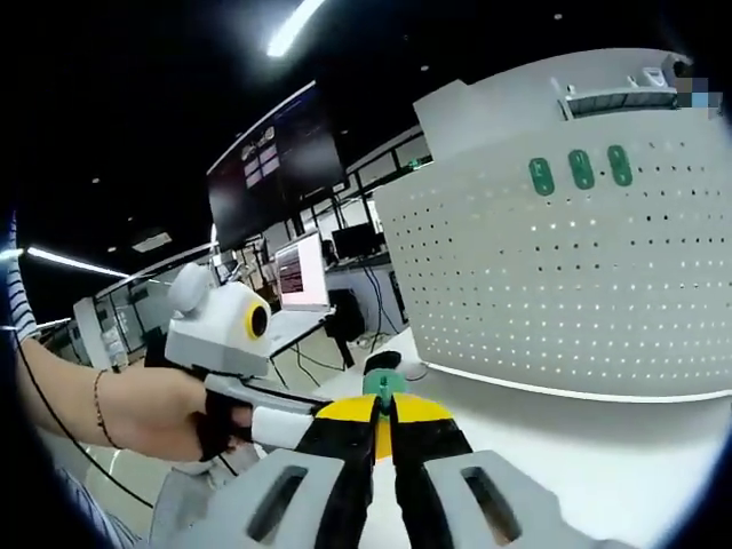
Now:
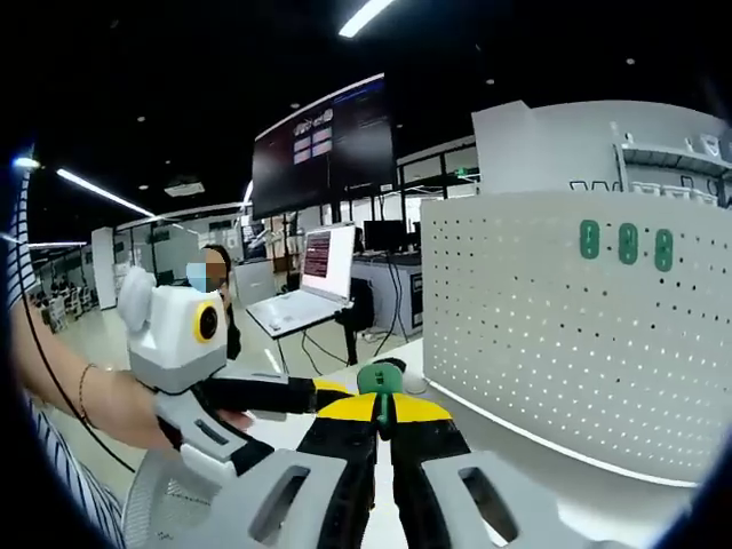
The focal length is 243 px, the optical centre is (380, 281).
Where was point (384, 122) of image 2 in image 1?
[324, 126]
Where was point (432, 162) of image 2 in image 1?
[385, 160]
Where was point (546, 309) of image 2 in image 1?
[519, 257]
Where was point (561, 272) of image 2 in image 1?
[523, 216]
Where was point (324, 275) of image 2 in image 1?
[301, 288]
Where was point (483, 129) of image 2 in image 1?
[427, 116]
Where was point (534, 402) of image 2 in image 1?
[536, 354]
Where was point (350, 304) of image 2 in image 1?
[332, 310]
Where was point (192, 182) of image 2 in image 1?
[158, 233]
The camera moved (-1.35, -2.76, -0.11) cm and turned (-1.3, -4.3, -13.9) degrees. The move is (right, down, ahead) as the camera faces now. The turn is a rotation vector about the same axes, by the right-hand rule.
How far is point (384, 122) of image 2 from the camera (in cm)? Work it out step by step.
Match in image 1: (324, 126)
Lens distortion: too large to triangulate
Estimated depth ≈ 50.8 cm
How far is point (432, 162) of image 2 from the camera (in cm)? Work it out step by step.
Match in image 1: (385, 160)
Lens distortion: too large to triangulate
Estimated depth ≈ 394.4 cm
